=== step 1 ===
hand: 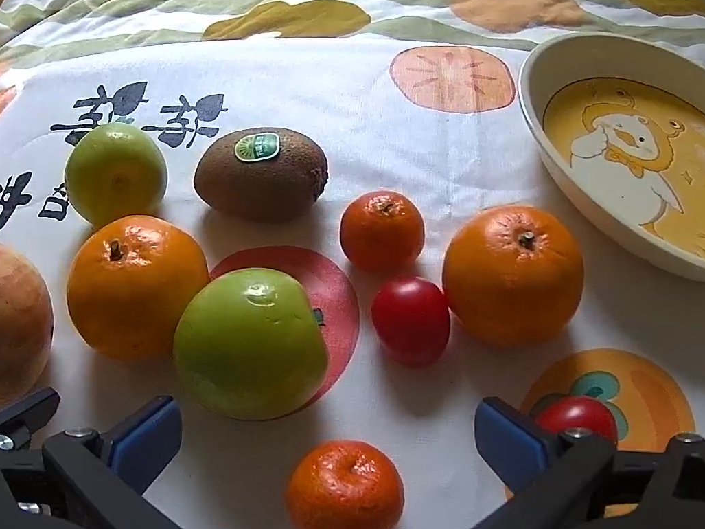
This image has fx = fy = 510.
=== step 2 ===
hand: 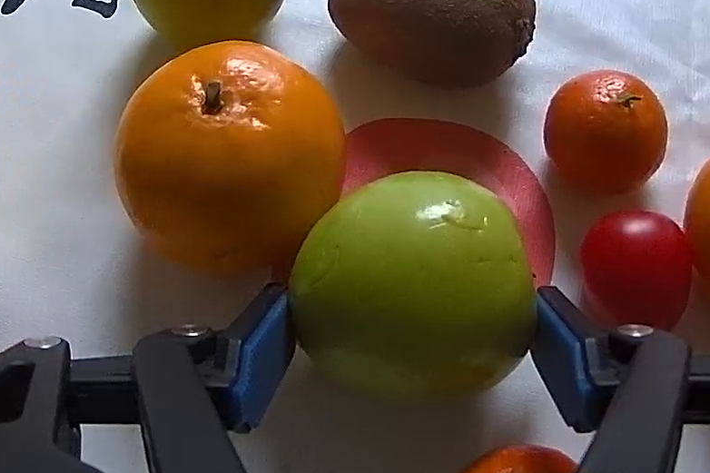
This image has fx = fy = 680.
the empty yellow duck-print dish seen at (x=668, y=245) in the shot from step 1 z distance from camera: 18.1cm.
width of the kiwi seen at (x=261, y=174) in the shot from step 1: 4.4cm.
